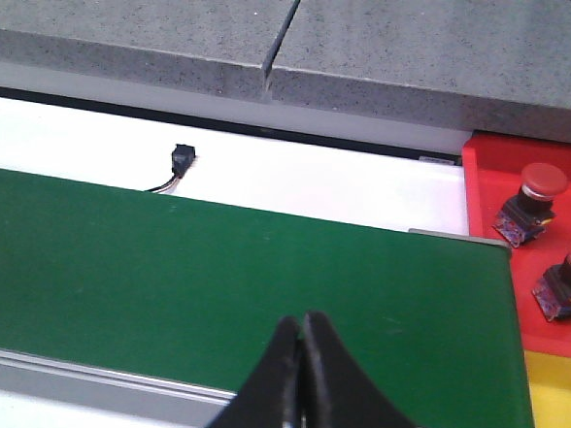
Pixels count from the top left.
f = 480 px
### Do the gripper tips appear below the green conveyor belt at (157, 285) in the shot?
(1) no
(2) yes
(2) yes

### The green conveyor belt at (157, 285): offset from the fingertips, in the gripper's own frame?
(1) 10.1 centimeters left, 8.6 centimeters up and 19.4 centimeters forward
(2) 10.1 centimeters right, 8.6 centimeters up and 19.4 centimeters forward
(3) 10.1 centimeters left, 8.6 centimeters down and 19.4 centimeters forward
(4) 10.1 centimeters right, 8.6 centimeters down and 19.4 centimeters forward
(3) 10.1 centimeters left, 8.6 centimeters down and 19.4 centimeters forward

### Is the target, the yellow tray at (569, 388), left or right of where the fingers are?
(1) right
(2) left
(1) right

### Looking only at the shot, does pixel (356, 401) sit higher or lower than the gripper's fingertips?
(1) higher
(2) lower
(2) lower

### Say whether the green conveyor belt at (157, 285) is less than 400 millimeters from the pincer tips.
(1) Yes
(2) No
(1) Yes

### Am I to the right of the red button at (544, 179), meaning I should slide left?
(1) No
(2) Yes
(1) No

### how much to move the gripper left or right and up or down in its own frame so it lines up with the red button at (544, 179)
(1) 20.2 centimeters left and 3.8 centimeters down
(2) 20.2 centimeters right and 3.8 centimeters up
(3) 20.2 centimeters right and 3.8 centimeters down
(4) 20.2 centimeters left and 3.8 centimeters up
(3) 20.2 centimeters right and 3.8 centimeters down

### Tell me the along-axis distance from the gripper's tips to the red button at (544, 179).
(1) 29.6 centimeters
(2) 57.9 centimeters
(1) 29.6 centimeters

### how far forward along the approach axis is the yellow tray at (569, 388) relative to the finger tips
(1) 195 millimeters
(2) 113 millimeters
(1) 195 millimeters

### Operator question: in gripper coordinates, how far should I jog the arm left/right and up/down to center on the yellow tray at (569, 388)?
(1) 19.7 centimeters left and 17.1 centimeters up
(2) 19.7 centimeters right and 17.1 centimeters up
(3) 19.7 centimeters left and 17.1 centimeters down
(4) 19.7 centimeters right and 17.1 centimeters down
(4) 19.7 centimeters right and 17.1 centimeters down

